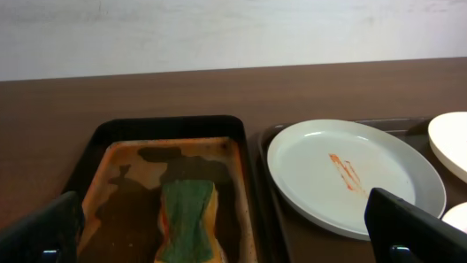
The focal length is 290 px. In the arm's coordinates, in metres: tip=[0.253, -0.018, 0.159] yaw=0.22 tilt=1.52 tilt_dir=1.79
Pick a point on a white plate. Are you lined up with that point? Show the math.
White plate: pixel (325, 186)
Spot straight below the gripper: below the picture
Error right in the picture ≈ 0.114 m
Error up in the picture ≈ 0.175 m
Picture right, in the arm's axes = (cos(yaw), sin(yaw)) = (cos(0.22), sin(0.22)) = (0.976, 0.218)
Picture up, in the arm's axes = (-sin(yaw), cos(yaw)) = (-0.218, 0.976)
Move = error right * picture right + error up * picture up = 0.114 * (0.976, 0.218) + 0.175 * (-0.218, 0.976) = (0.073, 0.196) m
Target = tip + move = (0.253, -0.018) + (0.073, 0.196) = (0.326, 0.178) m
Distance to move = sqrt(0.073^2 + 0.196^2) = 0.209 m
Lined up (within 0.02 m)? 0.209 >= 0.02, so no
